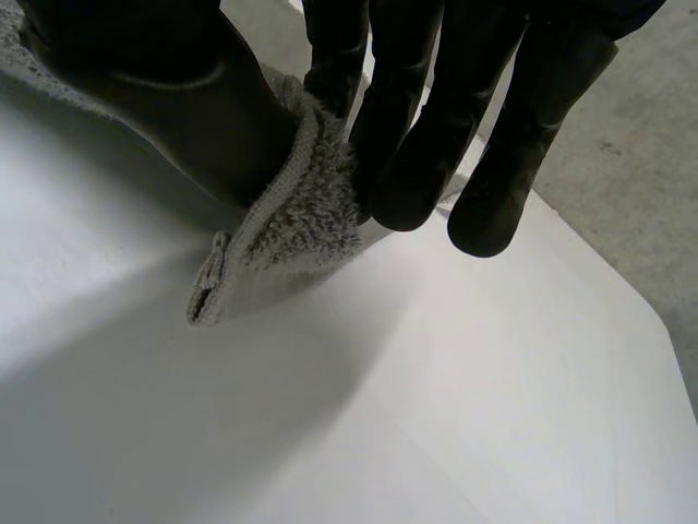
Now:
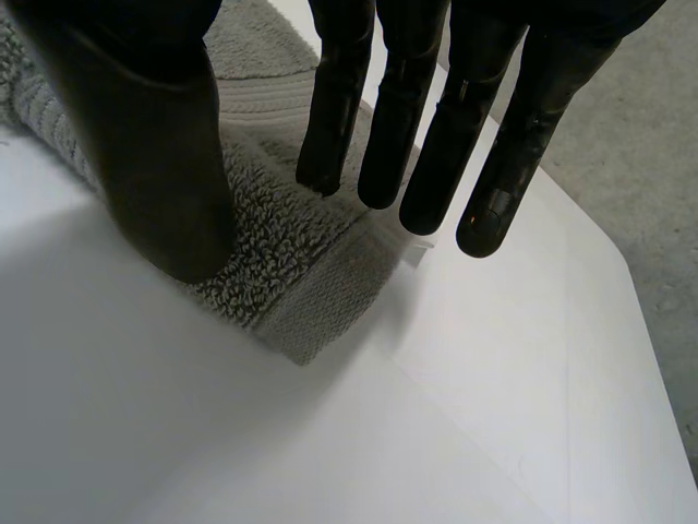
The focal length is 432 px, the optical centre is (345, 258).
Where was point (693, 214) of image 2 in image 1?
out of view
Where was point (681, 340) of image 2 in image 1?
out of view
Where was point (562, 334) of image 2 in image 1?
[607, 435]
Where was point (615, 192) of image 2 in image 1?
[654, 260]
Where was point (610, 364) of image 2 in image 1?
[655, 460]
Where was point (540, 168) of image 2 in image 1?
[577, 235]
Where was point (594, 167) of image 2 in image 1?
[632, 235]
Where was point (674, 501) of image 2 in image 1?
out of view
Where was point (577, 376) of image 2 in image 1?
[624, 480]
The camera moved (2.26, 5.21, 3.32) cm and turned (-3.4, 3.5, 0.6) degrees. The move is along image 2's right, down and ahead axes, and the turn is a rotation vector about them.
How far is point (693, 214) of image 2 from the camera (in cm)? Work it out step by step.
Match in image 1: out of view, so can't triangulate
Depth: about 56.3 cm
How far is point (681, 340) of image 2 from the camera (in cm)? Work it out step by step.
Match in image 1: out of view, so can't triangulate
Depth: about 63.2 cm
